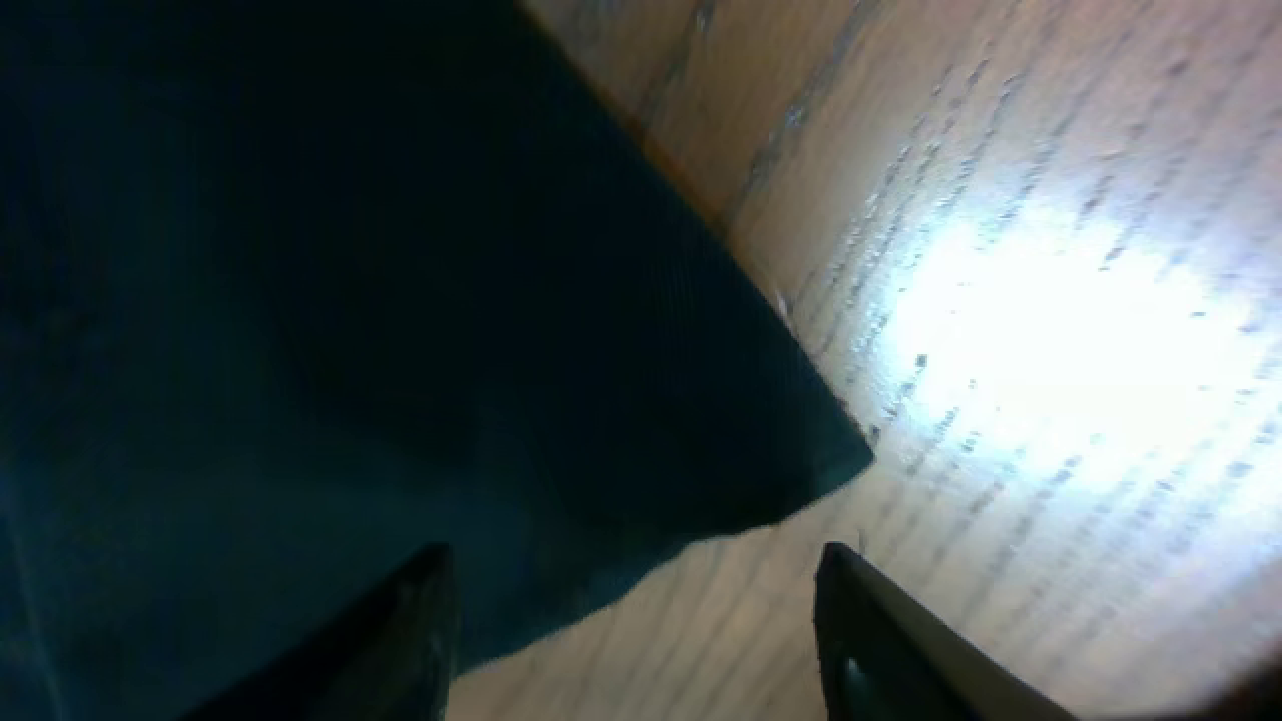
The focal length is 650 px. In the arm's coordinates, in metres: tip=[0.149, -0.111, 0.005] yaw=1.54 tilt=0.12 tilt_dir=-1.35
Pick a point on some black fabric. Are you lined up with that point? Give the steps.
Black fabric: pixel (389, 331)
Where the gripper would land: (647, 510)
Offset right in the image ≈ -0.040 m
Offset up in the image ≈ 0.032 m
Image right, in the arm's axes = (cos(yaw), sin(yaw)) = (cos(1.54), sin(1.54)) = (0.031, 1.000)
Image up, in the arm's axes = (-sin(yaw), cos(yaw)) = (-1.000, 0.031)
Move = offset right * image right + offset up * image up = -0.040 * (0.031, 1.000) + 0.032 * (-1.000, 0.031) = (-0.033, -0.039) m
New position = tip + move = (0.149, -0.111) + (-0.033, -0.039) = (0.116, -0.150) m
Distance to move = sqrt((-0.033)^2 + (-0.039)^2) = 0.051 m
Lined up (within 0.02 m)? 0.051 >= 0.02, so no
